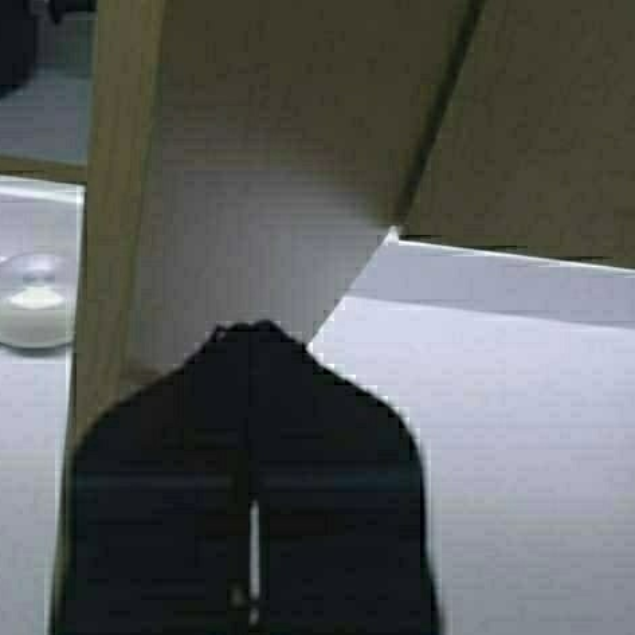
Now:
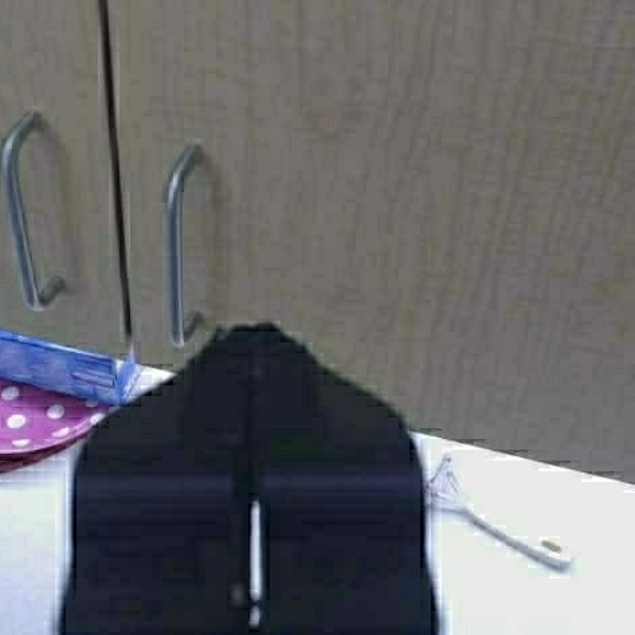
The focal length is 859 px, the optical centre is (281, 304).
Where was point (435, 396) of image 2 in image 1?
[57, 163]
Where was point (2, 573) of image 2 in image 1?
out of view
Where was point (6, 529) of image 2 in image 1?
out of view
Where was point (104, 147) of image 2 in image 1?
out of view
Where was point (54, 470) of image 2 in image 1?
out of view
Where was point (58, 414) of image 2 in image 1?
out of view
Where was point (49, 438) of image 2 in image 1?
out of view
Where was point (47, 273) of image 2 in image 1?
out of view
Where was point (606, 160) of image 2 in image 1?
out of view
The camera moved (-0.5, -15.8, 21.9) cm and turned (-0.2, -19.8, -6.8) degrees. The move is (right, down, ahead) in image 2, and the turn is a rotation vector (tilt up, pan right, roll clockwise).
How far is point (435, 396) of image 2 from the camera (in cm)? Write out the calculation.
Same point in image 1: (57, 163)
Lens distortion: small
Corrected for the turn = (57, 163) rotated by (0.2, 19.8, 6.8) degrees = (376, 156)
Parallax in y = 156 - 396 = -240 px
Pixels from centre = 156 - 304 = -148 px
Depth = (focal length · move down - pixels from centre · move ahead) / parallax = (859 · (-15.8) - (-148) · 21.9) / (-240) = (-13572.2 - (-3241.2)) / (-240) = -10331 / (-240) = 43.0 cm
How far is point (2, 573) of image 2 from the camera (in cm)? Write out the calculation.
Same point in image 1: out of view, so can't triangulate
Depth by eye ≈ 69.3 cm
